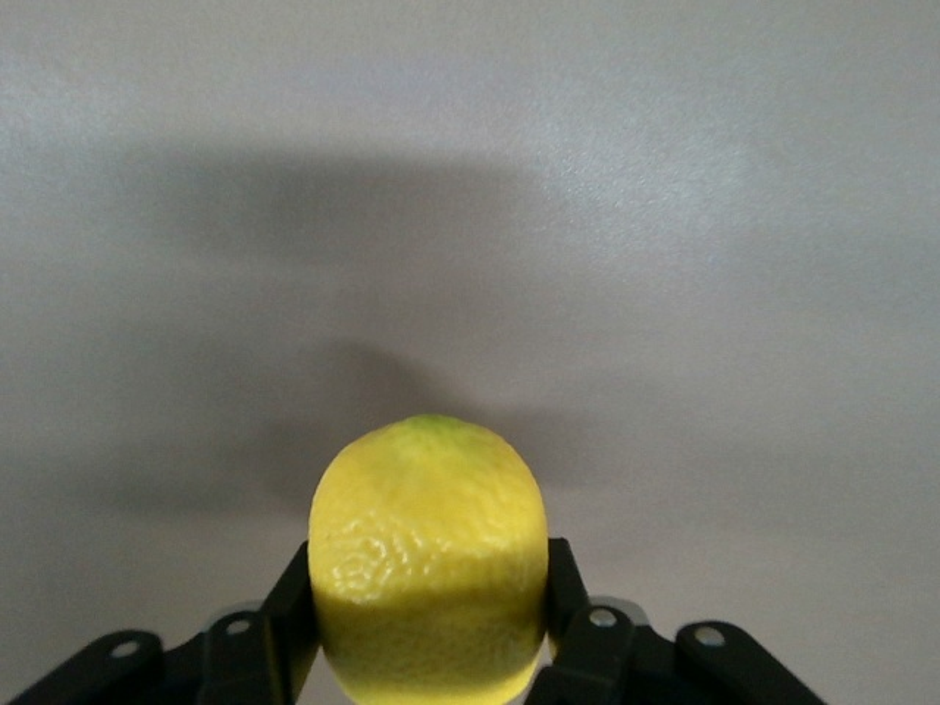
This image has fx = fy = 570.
Q1. What is the separation between the fingertips and the lemon?
A1. 4.6 centimetres, roughly.

